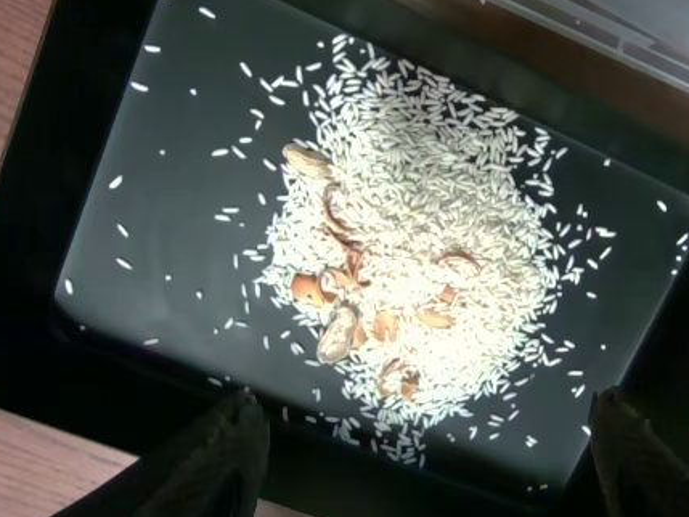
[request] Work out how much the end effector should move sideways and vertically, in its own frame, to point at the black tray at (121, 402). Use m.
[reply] 0.123 m left and 0.082 m down
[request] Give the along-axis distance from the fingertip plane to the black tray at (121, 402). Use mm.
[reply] 88 mm
